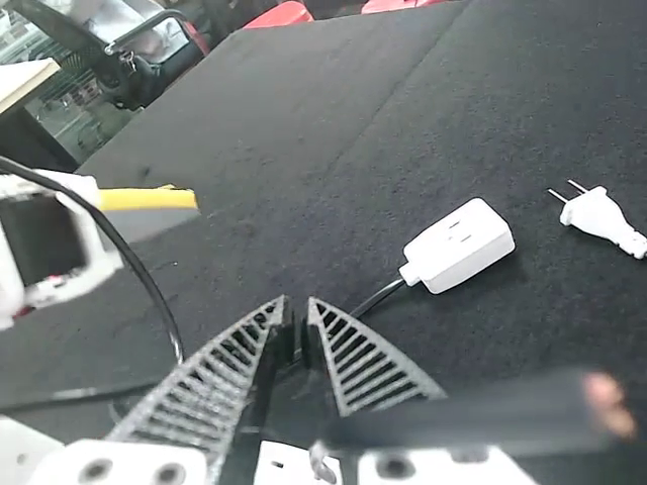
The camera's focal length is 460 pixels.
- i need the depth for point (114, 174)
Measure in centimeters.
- 49.7 centimeters
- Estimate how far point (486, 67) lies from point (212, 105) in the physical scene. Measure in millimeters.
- 290 millimeters
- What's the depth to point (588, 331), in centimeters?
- 18.9 centimeters
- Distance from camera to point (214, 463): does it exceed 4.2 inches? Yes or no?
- no
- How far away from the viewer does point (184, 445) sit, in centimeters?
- 7.9 centimeters
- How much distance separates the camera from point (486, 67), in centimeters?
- 32.8 centimeters
